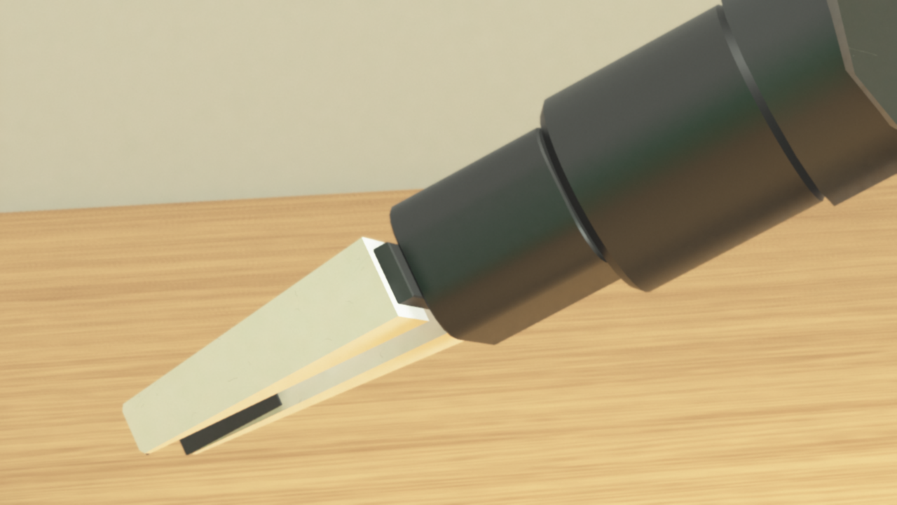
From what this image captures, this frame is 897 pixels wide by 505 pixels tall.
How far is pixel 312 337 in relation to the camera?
862 mm

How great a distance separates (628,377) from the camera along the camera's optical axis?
2455 mm

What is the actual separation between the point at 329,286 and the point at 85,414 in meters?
1.542

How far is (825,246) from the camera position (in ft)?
10.997

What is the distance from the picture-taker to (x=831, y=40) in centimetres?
82.2

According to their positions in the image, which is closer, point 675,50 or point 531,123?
point 675,50

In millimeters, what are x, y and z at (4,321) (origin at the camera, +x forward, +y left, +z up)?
(2960, 477, -74)

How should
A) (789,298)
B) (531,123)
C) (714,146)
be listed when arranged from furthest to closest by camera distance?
(531,123) > (789,298) > (714,146)

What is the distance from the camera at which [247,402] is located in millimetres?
883

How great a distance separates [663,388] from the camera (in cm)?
239.0

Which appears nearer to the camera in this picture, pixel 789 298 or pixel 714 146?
pixel 714 146

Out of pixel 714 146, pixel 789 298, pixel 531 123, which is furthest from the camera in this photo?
pixel 531 123

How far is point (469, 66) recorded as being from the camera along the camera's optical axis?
4259mm

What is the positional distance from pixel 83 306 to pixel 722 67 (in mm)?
2274

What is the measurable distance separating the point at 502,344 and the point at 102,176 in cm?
160.8

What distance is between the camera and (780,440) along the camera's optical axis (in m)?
2.141

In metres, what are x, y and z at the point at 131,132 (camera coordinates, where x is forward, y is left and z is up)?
(4.161, 0.479, 0.182)

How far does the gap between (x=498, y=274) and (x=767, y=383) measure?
1.574 metres

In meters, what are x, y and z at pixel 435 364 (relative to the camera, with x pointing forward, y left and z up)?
(2.568, 0.012, -0.104)

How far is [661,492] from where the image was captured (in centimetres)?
196.2

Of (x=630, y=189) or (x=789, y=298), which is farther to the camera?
(x=789, y=298)

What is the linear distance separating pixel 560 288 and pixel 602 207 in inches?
1.37

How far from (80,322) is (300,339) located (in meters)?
2.098
